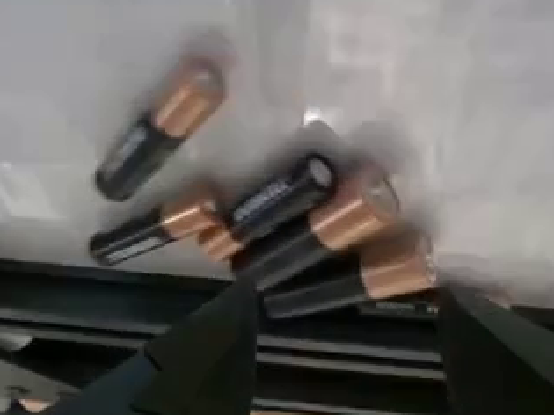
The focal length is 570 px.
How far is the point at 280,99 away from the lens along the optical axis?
0.119 m

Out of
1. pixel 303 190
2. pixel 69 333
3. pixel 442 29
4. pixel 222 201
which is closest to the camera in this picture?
pixel 442 29

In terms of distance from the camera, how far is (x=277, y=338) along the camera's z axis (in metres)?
0.167

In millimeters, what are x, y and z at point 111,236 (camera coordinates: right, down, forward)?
(-44, 8, 153)

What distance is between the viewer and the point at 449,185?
0.133 m

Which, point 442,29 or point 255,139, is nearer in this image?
point 442,29

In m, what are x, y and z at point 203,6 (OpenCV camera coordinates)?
(-0.013, -0.036, 0.103)

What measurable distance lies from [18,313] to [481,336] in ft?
0.468

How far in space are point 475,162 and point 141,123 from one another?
73 mm

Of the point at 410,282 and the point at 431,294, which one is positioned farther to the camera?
the point at 431,294

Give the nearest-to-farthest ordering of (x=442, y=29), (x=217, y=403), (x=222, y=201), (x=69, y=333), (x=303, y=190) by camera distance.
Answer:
(x=217, y=403)
(x=442, y=29)
(x=303, y=190)
(x=222, y=201)
(x=69, y=333)

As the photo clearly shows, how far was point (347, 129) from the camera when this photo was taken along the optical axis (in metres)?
0.123

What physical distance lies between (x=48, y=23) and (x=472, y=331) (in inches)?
3.78

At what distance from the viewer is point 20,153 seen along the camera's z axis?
14.3cm

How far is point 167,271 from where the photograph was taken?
0.175 meters

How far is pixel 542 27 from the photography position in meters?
0.097

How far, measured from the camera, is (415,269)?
0.458ft

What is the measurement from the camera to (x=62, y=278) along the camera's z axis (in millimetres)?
182

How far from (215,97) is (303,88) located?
0.058 ft

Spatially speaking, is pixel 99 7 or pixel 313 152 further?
pixel 313 152

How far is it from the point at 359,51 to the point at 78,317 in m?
0.118

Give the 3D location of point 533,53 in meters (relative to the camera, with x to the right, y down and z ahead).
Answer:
(0.047, -0.028, 0.102)

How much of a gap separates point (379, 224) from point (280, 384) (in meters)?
0.108
